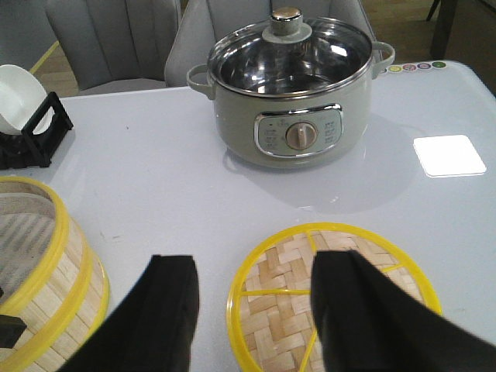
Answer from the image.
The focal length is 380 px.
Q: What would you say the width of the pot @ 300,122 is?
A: My estimate is 0.252 meters.
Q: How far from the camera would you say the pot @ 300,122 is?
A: Roughly 0.494 meters.
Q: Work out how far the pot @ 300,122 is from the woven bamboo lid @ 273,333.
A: I get 0.257 meters.
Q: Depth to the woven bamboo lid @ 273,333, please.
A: The depth is 0.379 meters.
